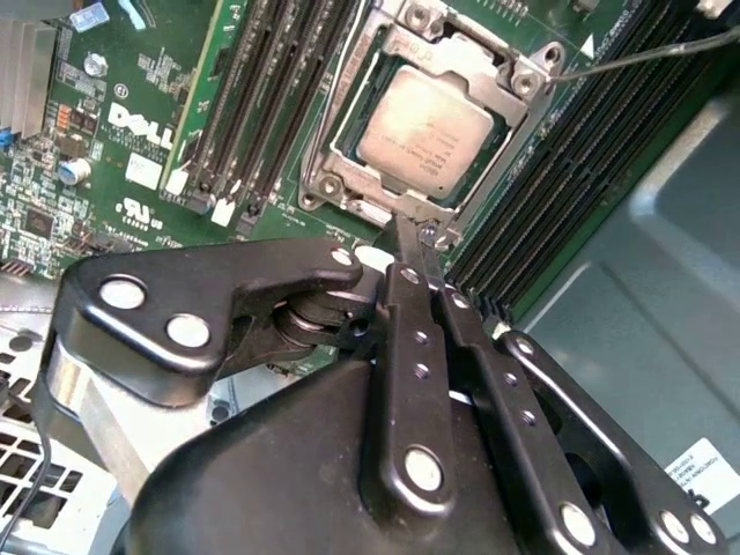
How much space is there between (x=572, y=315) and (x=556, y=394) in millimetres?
105

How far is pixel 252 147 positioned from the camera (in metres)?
0.18

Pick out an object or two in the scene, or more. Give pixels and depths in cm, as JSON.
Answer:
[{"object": "silvery cpu cover", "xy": [468, 52], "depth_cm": 16.1}]

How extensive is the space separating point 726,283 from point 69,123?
0.24 metres

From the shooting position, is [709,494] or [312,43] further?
[312,43]

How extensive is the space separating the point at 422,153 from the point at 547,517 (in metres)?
0.14

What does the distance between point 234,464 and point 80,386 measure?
3.1 centimetres

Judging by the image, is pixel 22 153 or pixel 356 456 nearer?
pixel 356 456

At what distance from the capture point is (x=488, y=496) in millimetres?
72

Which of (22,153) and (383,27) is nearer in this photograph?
(383,27)

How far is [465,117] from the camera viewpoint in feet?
0.56

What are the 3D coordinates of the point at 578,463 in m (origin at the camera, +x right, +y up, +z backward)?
(0.047, -0.042, -0.101)

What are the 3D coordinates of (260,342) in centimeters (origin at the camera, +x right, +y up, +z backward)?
(-2.4, -1.5, -10.3)

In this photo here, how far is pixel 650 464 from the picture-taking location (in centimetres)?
9.3

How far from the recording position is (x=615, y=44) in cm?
16.4

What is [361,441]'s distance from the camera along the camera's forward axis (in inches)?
2.72

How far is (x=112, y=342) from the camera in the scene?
0.06 m

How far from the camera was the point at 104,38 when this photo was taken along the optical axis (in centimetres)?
16.5
